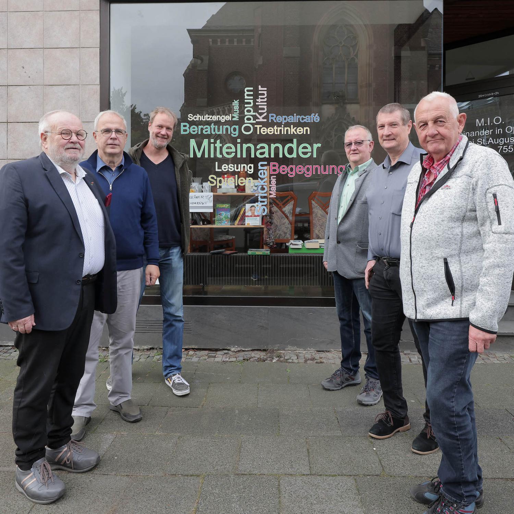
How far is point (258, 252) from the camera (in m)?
6.223
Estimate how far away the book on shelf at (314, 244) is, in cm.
623.0
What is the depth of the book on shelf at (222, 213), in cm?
620.7
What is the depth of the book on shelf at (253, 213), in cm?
623.0
